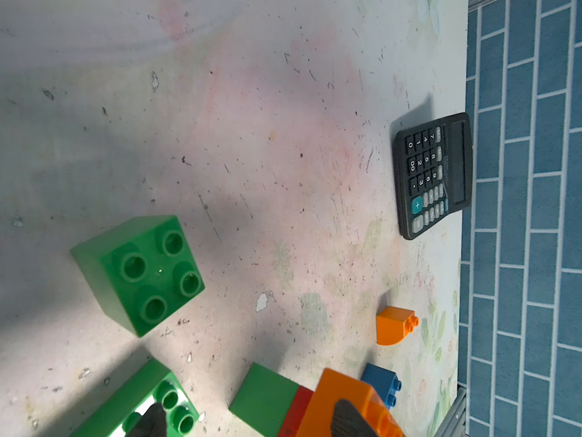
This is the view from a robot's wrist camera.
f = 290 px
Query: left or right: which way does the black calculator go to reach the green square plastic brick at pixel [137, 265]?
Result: left
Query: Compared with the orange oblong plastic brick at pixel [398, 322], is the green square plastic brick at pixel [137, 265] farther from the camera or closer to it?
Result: closer
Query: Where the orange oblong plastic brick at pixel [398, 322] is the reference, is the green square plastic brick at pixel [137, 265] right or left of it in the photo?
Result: left
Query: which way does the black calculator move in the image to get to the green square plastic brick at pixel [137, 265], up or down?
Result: down
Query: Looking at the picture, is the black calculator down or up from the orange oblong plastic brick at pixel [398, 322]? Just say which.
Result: up
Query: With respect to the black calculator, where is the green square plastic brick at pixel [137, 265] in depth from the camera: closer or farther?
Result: closer
